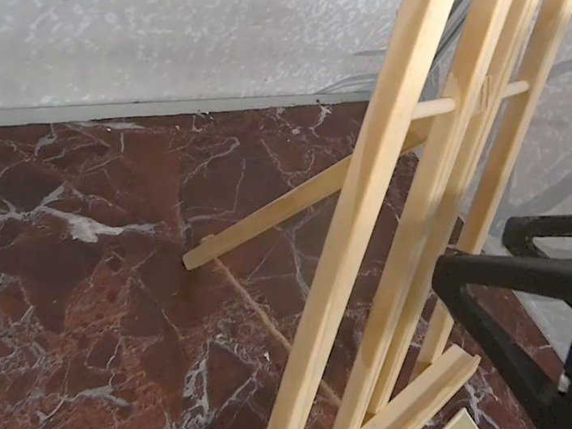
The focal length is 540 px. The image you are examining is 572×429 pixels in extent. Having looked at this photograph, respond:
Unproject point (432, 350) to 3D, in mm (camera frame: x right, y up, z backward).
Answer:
(107, -90, -392)

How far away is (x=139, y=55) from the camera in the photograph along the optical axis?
508 mm

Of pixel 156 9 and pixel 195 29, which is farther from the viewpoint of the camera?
pixel 195 29

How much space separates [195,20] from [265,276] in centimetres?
23.4

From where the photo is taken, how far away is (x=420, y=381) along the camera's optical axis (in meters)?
0.381

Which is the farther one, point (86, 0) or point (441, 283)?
point (86, 0)

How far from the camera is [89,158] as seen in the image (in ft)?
1.522

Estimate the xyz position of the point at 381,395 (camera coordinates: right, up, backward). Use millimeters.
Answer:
(61, -104, -343)

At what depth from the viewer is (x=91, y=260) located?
1.357 ft

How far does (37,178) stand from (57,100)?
0.099m

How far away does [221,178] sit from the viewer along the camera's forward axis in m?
0.519

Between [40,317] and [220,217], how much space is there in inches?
6.58

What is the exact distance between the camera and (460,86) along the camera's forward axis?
0.747ft

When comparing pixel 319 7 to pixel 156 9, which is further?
pixel 319 7

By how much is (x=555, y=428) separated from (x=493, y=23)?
14.5 cm

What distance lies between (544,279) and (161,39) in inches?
16.50

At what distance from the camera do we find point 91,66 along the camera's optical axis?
1.614 feet

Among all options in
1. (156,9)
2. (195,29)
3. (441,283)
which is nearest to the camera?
(441,283)

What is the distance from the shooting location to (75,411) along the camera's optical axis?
1.159 feet

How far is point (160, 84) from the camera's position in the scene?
553 millimetres

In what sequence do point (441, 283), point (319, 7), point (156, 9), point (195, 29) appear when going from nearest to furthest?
point (441, 283)
point (156, 9)
point (195, 29)
point (319, 7)

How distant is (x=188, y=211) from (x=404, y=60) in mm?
321

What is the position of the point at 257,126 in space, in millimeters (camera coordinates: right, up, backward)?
(-29, 90, -585)
